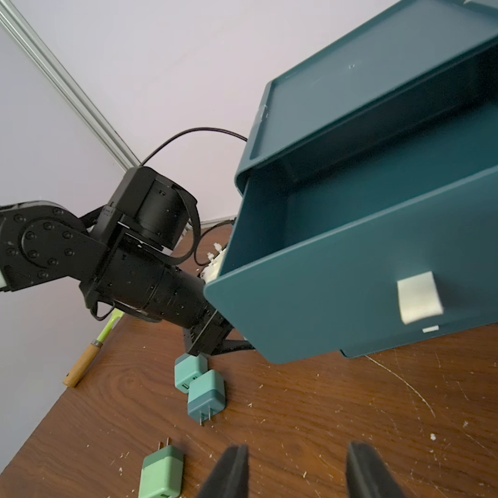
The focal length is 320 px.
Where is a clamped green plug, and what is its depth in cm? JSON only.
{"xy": [164, 463], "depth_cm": 35.0}
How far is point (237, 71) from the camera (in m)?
0.506
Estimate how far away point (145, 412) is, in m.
0.466
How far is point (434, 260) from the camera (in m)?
0.132
